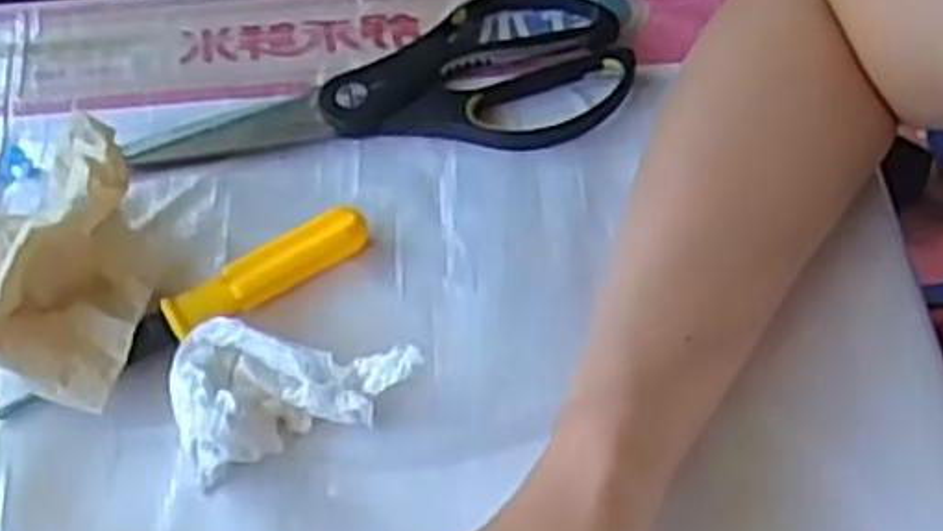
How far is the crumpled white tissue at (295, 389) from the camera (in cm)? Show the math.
Endpoints: (181, 449), (422, 354)
Actual size: about 8.9 cm
Size in the image = sqrt((422 - 181)^2 + (449 - 354)^2) = 259 px
Focal length: about 1170 px
Distance = focal length * actual size / size in the image = 1170 * 8.9 / 259 = 40.2 cm
